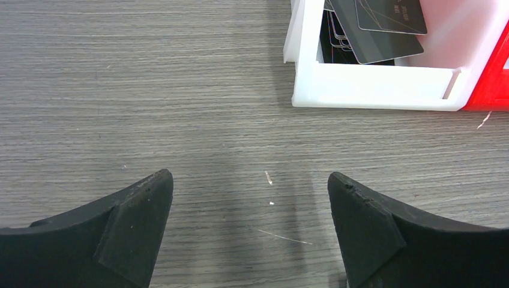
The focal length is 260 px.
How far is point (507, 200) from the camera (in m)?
0.188
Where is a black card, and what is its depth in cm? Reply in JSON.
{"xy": [384, 15], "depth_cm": 19.8}
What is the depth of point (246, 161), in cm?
18.6
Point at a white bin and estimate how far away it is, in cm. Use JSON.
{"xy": [430, 81], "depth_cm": 17.0}
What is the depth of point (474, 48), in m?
0.160
